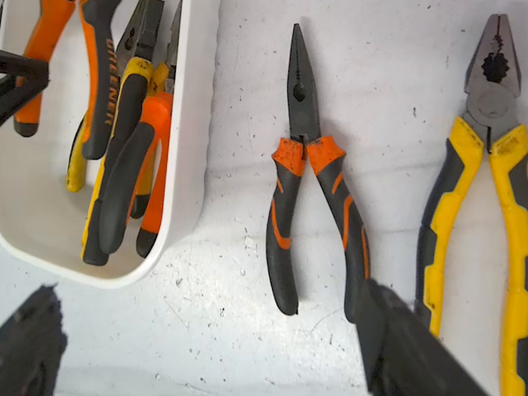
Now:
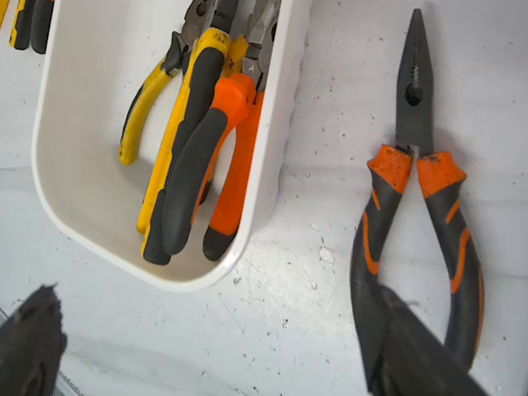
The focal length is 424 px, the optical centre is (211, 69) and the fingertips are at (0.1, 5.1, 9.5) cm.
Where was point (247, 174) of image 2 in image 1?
[165, 173]
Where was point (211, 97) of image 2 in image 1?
[139, 114]
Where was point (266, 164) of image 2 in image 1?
[183, 164]
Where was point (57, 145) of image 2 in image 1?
[7, 180]
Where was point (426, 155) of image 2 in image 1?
[313, 140]
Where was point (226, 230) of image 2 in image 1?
[154, 228]
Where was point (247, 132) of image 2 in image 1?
[166, 138]
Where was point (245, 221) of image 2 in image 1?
[166, 214]
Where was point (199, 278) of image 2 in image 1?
[133, 272]
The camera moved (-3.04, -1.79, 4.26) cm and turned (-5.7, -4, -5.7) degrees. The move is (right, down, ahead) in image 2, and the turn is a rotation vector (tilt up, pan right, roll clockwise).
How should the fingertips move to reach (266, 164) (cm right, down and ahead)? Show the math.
Same point in image 1: (183, 164)
Lens distortion: small
Corrected for the turn = (183, 164) rotated by (5.7, 4, 5.7) degrees = (206, 119)
Shift in x = 206 - 266 = -60 px
Pixels from centre = 206 - 211 = -5 px
Depth = (focal length * move right - pixels from centre * move ahead) / shift = (424 * (-3.04) - (-5) * 4.26) / (-60) = (-1288.96 - (-21.3)) / (-60) = -1267.66 / (-60) = 21.1 cm
Right of the camera: about 2.8 cm
Down from the camera: about 4.4 cm
From the fingertips = (right, down, depth) - fingertips = (2.8, 4.4, 21.1) - (0.1, 5.1, 9.5) = (2.7, -0.7, 11.6) cm
Between the fingers? no
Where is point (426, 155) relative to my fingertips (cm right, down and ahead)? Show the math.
Same point in image 1: (313, 140)
Lens distortion: small
Corrected for the turn = (313, 140) rotated by (5.7, 4, 5.7) degrees = (338, 109)
Shift in x = 338 - 426 = -88 px
Pixels from centre = 338 - 211 = 127 px
Depth = (focal length * move right - pixels from centre * move ahead) / shift = (424 * (-3.04) - 127 * 4.26) / (-88) = (-1288.96 - 541.02) / (-88) = -1829.98 / (-88) = 20.8 cm
Right of the camera: about 10.6 cm
Down from the camera: about 3.9 cm
From the fingertips = (right, down, depth) - fingertips = (10.6, 3.9, 20.8) - (0.1, 5.1, 9.5) = (10.5, -1.2, 11.3) cm
Between the fingers? no
